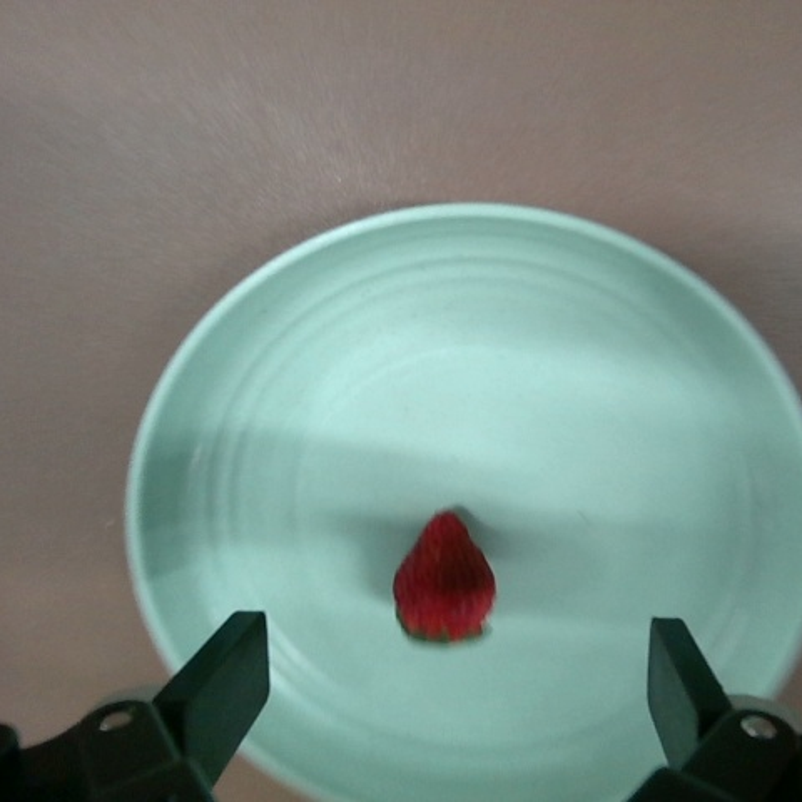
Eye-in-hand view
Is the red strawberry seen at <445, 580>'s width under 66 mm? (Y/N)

Y

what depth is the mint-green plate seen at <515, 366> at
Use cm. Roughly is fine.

19 cm, roughly.

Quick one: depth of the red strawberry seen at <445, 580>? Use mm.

Approximately 187 mm.

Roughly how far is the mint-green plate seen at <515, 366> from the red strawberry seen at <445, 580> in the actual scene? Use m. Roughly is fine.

Around 0.07 m, point to point.

